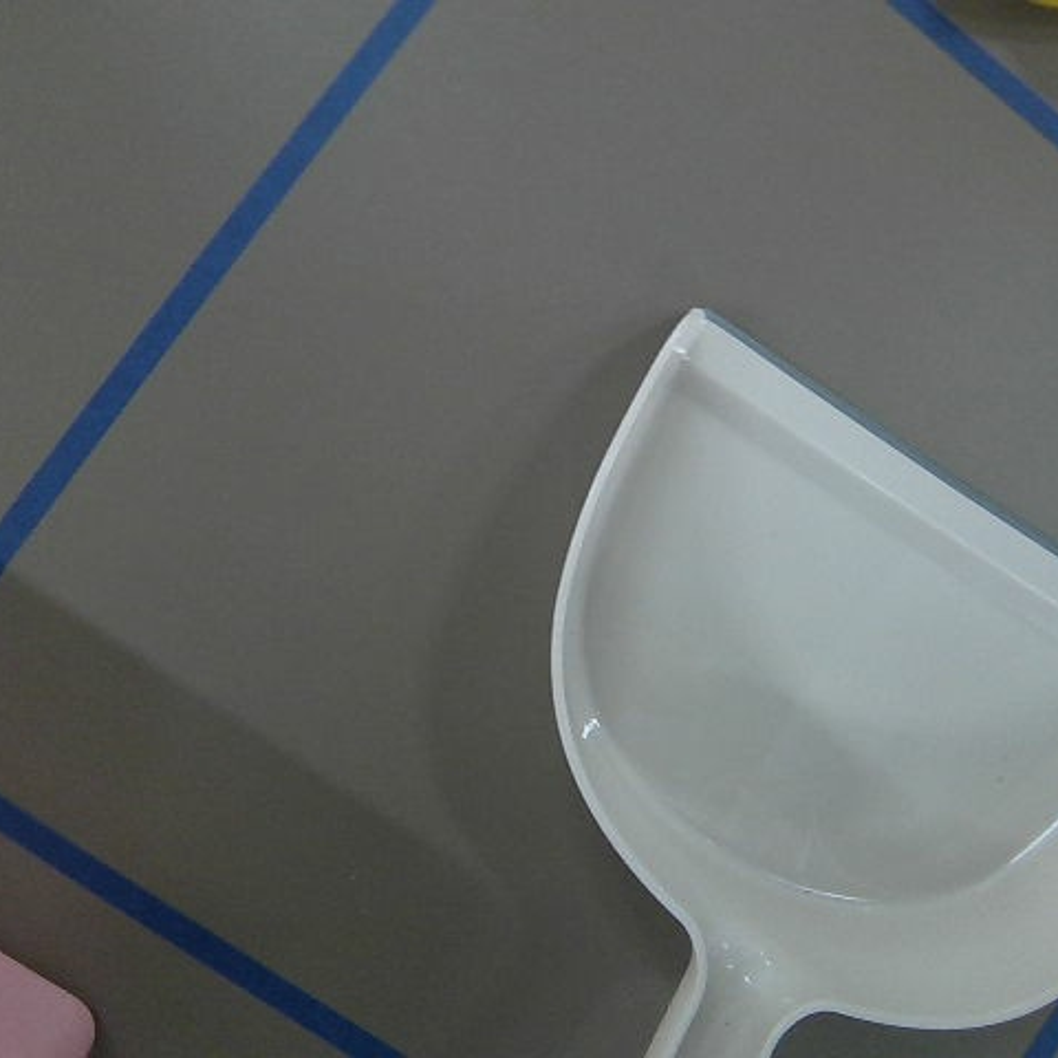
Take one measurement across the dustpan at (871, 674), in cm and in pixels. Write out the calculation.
Actual size ≈ 17.9 cm
Endpoints: (692, 939), (985, 507)
Size in pixels = √((985 - 692)² + (939 - 507)²) = 522 px
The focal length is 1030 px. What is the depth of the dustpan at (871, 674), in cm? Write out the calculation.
Depth = focal length · actual size / size in pixels = 1030 · 17.9 / 522 = 35.3 cm
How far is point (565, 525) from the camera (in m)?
0.35
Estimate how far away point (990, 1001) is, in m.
0.34
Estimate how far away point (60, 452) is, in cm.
32.7
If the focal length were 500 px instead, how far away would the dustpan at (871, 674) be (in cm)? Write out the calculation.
Depth = focal length · actual size / size in pixels = 500 · 17.9 / 522 = 17.1 cm
